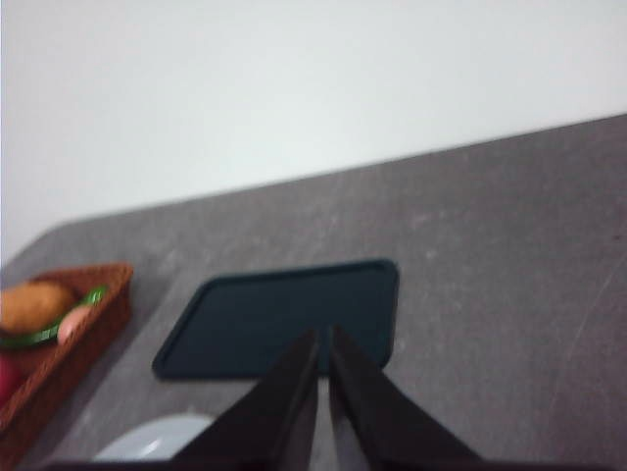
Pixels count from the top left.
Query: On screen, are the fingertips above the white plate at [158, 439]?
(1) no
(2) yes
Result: (2) yes
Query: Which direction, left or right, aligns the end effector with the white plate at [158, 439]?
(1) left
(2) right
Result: (1) left
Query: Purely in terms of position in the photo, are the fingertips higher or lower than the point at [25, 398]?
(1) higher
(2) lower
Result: (1) higher
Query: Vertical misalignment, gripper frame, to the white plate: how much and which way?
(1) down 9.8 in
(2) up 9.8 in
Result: (1) down 9.8 in
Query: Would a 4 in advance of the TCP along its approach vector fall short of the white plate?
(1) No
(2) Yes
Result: (2) Yes
